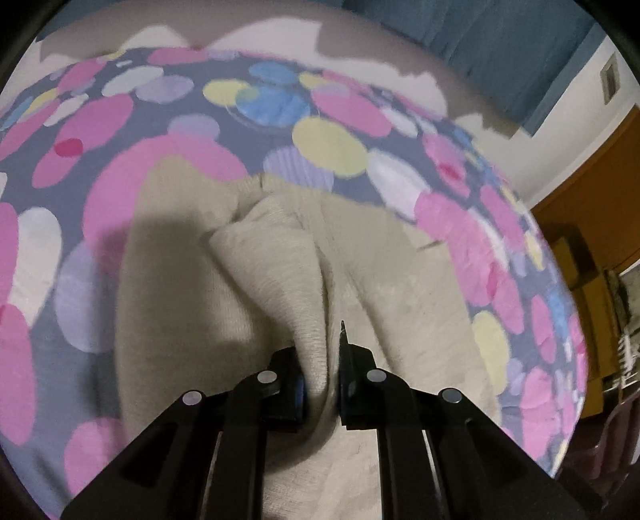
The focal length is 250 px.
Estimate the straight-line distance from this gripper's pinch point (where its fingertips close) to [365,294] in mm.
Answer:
68

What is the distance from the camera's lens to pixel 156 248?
145 millimetres

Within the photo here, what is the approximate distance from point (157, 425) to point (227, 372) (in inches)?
3.20

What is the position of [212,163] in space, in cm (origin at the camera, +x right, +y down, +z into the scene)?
(-10.3, -9.8, 20.1)

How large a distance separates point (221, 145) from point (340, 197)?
5.27 inches

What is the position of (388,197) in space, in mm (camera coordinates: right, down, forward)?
(78, -80, 267)

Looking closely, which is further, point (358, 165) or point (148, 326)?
point (358, 165)

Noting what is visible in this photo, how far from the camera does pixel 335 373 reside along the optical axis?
0.088 m

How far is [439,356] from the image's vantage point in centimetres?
18.3

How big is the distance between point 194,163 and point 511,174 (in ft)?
5.234

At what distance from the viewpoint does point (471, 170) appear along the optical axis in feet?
1.453

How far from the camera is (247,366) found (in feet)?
0.442

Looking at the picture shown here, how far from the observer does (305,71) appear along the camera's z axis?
0.378 meters

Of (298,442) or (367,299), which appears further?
(367,299)

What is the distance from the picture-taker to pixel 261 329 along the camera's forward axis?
0.486 feet

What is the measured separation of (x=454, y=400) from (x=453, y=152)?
539 millimetres

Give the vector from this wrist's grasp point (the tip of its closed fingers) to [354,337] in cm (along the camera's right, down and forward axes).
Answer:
(2.4, 1.5, 3.7)

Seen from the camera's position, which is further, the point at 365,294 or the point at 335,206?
the point at 335,206

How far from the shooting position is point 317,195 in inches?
8.67

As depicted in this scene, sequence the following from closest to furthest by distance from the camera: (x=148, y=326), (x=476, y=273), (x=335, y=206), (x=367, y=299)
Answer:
(x=148, y=326), (x=367, y=299), (x=335, y=206), (x=476, y=273)

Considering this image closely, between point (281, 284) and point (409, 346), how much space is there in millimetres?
126

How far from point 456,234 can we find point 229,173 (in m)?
0.281

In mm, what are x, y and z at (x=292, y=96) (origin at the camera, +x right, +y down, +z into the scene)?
(-43, -254, 300)

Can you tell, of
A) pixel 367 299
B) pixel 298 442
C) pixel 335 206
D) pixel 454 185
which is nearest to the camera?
pixel 298 442

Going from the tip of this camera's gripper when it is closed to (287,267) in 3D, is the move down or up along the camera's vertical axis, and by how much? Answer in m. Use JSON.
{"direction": "up", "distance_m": 0.034}

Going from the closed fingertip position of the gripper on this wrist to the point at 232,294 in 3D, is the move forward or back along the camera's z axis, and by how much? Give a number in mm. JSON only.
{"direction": "forward", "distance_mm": 22}

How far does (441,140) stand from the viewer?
0.446 m
